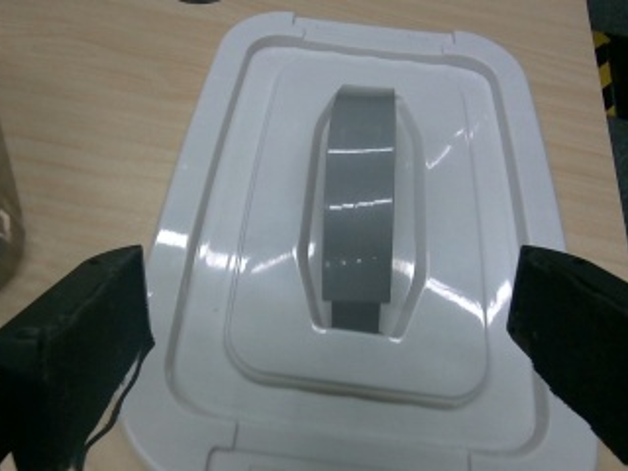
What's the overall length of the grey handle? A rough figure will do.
0.10 metres.
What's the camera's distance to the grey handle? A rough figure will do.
0.15 metres.
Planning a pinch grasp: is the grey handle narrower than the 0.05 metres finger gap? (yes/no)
Yes.
